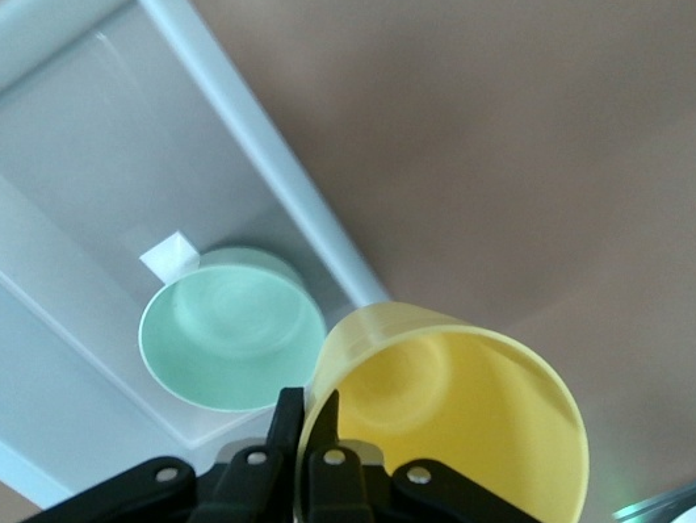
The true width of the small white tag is 0.034 m.
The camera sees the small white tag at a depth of 0.352 m.
